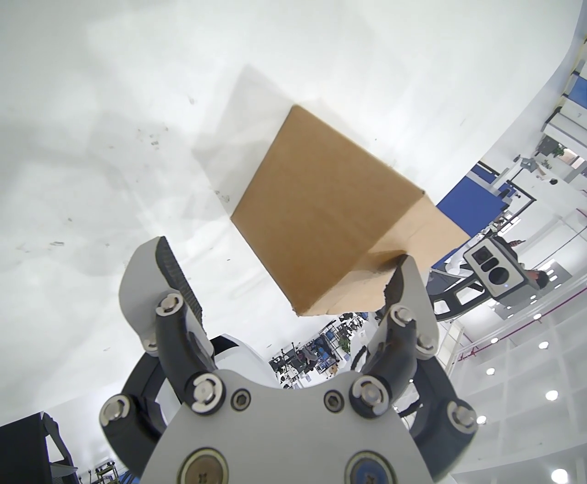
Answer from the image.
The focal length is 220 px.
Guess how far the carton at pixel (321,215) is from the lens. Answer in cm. ~10.7 cm
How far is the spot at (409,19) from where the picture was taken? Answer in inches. ~4.4 in
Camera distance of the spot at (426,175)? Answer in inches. ~12.9 in
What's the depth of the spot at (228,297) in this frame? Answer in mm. ~239 mm
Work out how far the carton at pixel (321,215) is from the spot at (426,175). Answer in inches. ~12.2 in
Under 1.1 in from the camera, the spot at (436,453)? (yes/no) no
